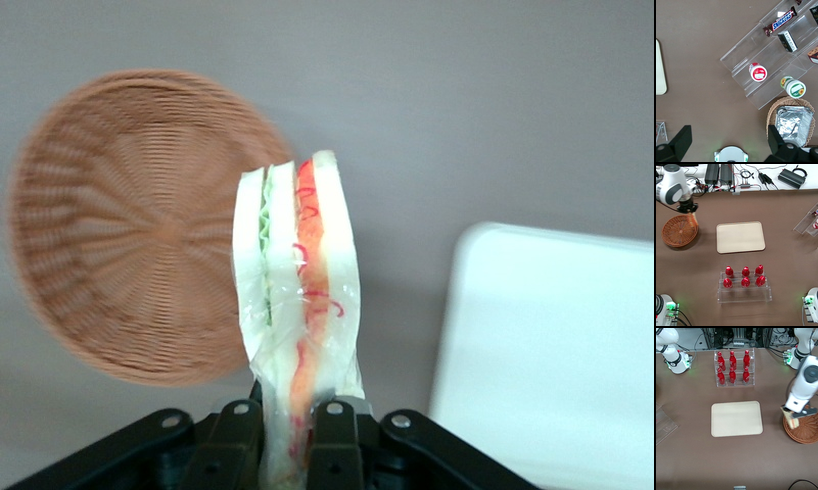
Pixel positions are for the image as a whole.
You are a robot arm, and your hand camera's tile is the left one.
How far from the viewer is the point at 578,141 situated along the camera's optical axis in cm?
38.3

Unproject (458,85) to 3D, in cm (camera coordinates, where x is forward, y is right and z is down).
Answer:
(38.4, 12.5, -16.1)

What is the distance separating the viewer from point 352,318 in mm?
140

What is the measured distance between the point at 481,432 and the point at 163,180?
1.383 ft

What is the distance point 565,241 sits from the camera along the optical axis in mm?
391

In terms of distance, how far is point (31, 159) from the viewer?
366 millimetres

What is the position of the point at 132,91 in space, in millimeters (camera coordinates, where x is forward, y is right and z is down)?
(356, -179, -144)

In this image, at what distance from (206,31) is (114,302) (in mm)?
295

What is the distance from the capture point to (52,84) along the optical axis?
408mm

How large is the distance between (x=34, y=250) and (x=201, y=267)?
0.529 ft

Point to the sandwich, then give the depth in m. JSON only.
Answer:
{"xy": [298, 305], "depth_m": 0.140}

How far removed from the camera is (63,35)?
0.40 metres

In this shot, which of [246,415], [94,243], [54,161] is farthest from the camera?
[94,243]

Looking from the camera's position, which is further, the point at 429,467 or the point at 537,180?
the point at 537,180

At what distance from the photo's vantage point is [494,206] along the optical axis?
394 mm

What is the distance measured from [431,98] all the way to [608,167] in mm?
185

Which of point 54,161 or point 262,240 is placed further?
point 54,161

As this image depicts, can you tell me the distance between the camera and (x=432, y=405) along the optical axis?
420 mm
